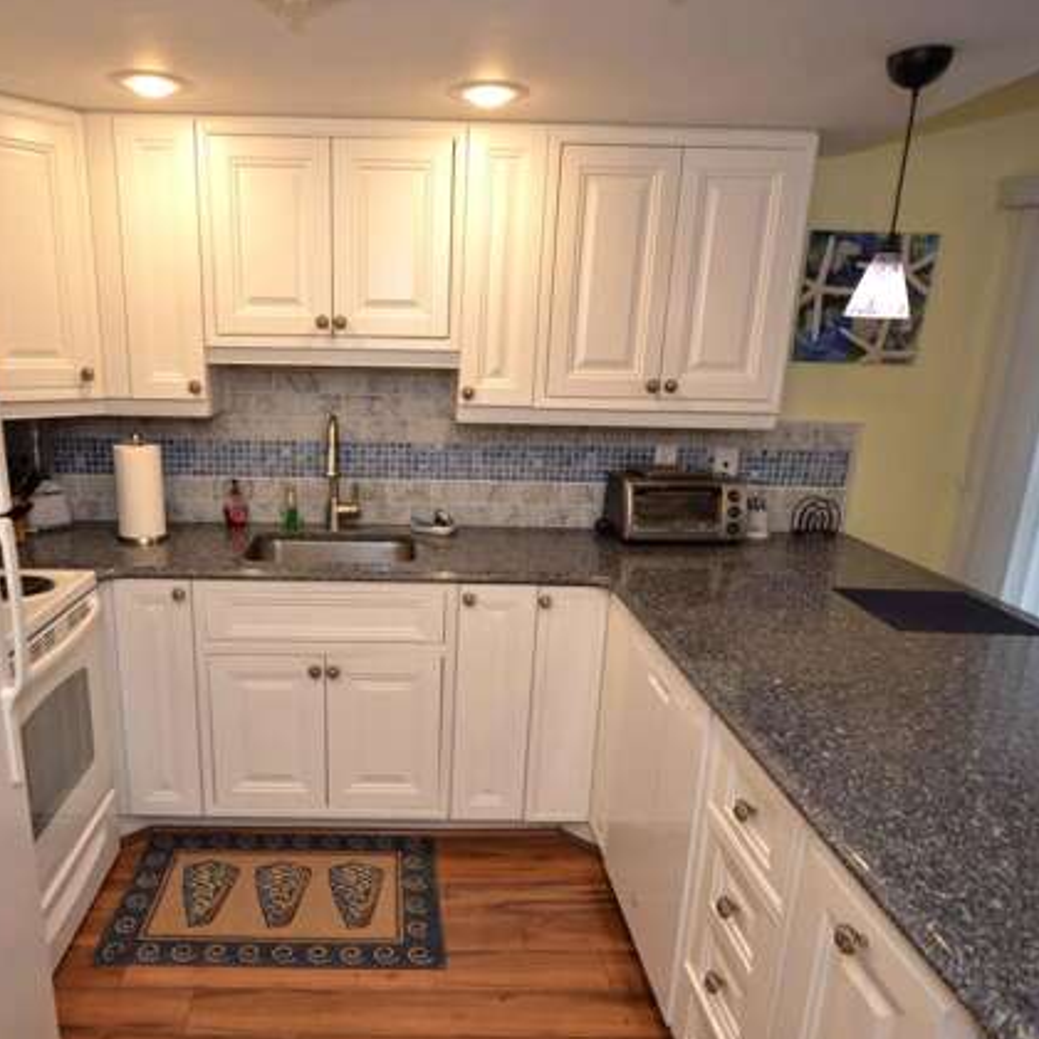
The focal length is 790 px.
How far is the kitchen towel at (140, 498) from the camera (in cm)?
252.4
